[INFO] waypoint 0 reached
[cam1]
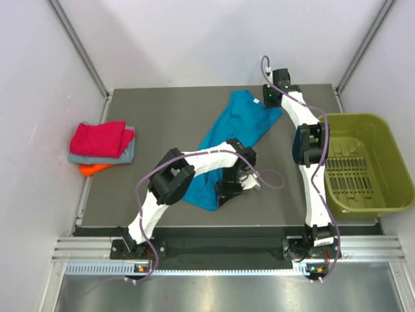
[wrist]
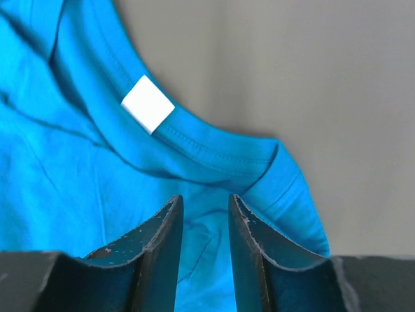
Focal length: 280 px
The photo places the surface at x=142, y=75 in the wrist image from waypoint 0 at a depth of 14.6 cm.
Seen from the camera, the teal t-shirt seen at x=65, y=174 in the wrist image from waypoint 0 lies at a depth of 15.1 cm.
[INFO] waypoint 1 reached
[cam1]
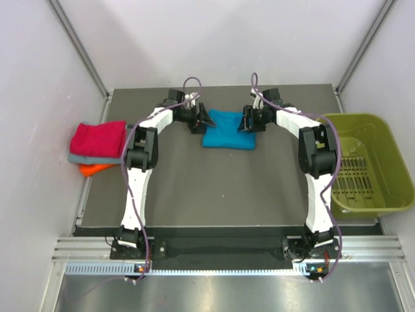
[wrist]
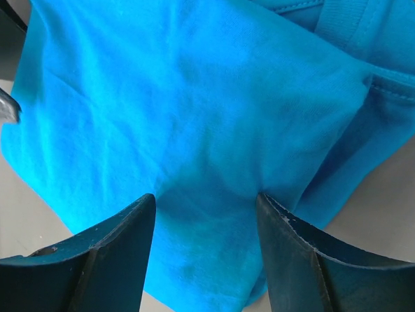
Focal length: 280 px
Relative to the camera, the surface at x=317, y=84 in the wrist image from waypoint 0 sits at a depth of 15.7 cm.
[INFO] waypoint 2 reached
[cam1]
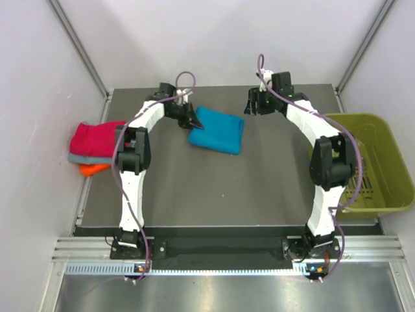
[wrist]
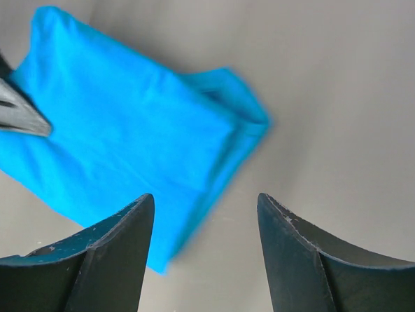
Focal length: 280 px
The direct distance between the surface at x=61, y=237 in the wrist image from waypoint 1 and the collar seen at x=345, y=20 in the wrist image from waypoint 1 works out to 31.2 cm.
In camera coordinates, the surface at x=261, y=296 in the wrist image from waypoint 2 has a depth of 26.9 cm.
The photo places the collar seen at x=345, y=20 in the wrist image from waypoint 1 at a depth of 11.6 cm.
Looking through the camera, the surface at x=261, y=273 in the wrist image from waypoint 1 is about 15.5 cm away.
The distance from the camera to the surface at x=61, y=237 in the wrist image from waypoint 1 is 29.0 cm.
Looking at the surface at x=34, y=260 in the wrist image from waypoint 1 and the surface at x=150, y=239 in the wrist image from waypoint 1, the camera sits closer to the surface at x=34, y=260 in the wrist image from waypoint 1.
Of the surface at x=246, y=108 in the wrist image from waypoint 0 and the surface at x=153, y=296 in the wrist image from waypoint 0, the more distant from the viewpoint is the surface at x=246, y=108 in the wrist image from waypoint 0.
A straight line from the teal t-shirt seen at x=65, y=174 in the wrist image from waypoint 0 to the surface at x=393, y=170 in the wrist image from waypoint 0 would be 18.9 cm long.
